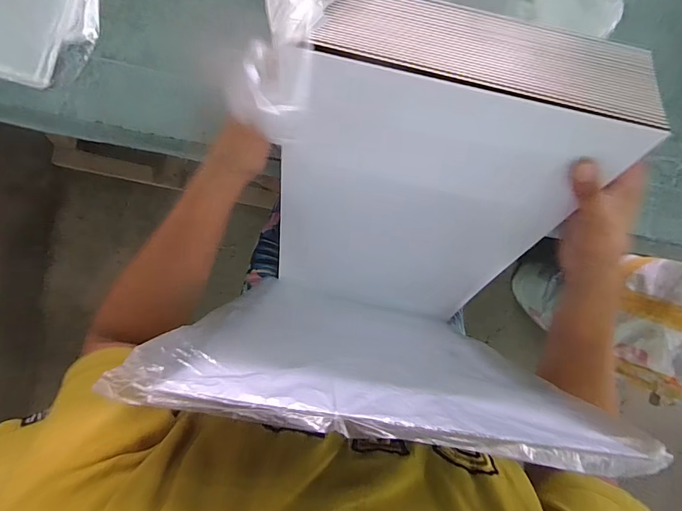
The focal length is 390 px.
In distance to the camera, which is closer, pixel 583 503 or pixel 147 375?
pixel 147 375

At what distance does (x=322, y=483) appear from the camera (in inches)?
9.30

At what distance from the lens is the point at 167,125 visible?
421 mm

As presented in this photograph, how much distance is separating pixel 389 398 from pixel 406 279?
0.909 feet

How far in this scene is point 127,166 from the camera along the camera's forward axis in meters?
1.054

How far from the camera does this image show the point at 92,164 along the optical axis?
1033 millimetres

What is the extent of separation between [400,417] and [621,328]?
95.3 centimetres

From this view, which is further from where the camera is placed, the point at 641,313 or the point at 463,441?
the point at 641,313

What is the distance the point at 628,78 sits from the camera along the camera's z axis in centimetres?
26.4

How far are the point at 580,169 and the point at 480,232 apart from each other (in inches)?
5.70

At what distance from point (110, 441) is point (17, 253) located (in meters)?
1.473

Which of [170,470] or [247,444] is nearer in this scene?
[170,470]

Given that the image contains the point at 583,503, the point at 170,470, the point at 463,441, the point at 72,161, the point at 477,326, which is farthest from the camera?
the point at 477,326

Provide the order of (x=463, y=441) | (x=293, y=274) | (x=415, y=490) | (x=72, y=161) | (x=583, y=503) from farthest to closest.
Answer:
(x=72, y=161) → (x=293, y=274) → (x=583, y=503) → (x=415, y=490) → (x=463, y=441)

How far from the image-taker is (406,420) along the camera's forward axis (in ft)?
0.638

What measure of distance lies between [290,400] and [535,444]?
0.124 meters

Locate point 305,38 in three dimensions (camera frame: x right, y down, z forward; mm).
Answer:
(-19, -121, 218)

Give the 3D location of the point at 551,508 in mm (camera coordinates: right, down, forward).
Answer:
(165, 199, 302)

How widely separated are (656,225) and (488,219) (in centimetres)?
21.9

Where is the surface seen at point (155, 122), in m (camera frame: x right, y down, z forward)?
(-0.196, -0.141, 0.418)

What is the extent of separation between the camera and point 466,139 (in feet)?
1.228

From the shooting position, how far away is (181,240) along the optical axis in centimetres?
33.3

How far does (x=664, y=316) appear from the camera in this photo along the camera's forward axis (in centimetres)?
84.0
